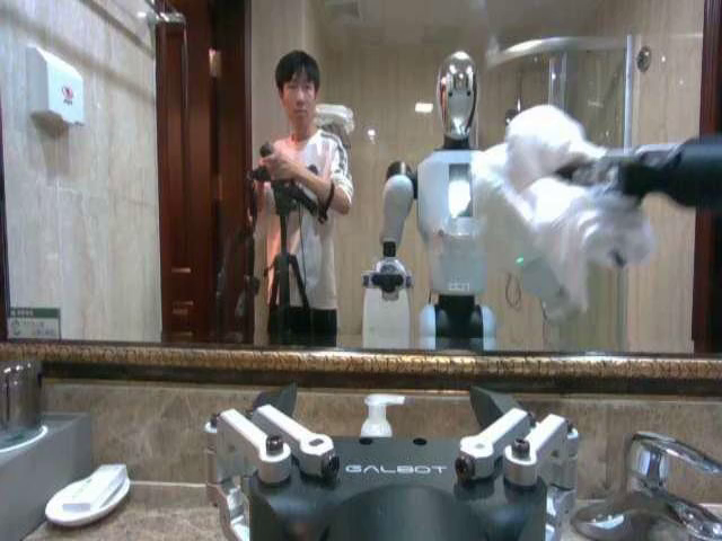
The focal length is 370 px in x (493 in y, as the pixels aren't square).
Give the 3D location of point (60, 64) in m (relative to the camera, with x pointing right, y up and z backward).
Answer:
(-0.642, 0.336, -0.779)

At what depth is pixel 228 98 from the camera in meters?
1.806

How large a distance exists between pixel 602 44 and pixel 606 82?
0.536 ft

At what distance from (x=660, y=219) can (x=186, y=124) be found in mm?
2380

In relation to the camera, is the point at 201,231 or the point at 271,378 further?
the point at 201,231

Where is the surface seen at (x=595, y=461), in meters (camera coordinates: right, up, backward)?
(0.362, -0.218, -0.565)

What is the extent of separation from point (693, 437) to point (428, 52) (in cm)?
230.7

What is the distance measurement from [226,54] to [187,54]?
0.589ft

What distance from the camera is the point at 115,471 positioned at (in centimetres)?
55.8

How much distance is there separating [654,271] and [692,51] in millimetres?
777

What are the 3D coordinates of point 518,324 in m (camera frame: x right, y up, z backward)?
(0.878, -0.206, -2.058)

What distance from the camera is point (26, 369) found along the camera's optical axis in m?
0.536

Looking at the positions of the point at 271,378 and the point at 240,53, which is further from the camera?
the point at 240,53

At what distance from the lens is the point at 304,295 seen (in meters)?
1.619

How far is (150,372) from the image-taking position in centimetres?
58.0

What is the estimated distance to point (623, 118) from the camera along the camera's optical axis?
80.24 inches

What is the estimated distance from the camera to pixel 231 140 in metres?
1.813

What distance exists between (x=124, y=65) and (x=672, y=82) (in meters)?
2.293

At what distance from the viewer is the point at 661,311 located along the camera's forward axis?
72.76 inches

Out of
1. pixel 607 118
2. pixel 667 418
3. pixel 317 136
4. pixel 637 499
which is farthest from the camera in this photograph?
pixel 607 118

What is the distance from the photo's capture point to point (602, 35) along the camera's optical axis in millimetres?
2158

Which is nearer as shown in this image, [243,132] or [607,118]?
[243,132]

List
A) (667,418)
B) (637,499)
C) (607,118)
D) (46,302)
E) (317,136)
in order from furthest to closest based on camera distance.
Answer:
(607,118)
(317,136)
(46,302)
(667,418)
(637,499)
